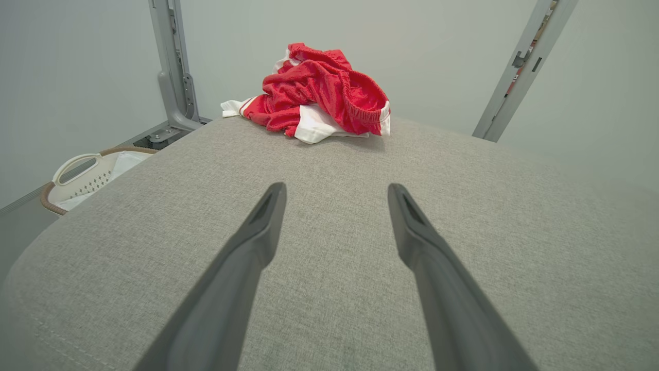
The camera is separated from pixel (315, 146) by 13 in.
From the lens, pixel (323, 54) is about 14 in away.
Comparing how far pixel (525, 285) and pixel (83, 125) are from the camera, the farther is pixel (83, 125).
Pixel (424, 252) lies at roughly 3 in from the camera.
